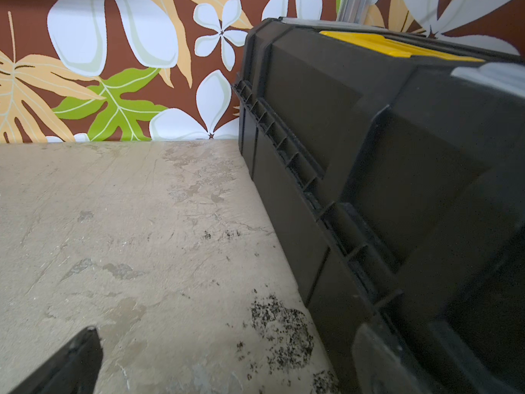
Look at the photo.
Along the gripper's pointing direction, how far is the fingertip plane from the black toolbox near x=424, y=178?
0.037 m
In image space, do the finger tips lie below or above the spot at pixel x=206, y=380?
Above
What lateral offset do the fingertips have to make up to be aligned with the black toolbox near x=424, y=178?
Right: 0.082 m
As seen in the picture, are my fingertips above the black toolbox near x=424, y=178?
No
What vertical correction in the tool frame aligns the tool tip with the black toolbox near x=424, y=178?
Up: 0.045 m
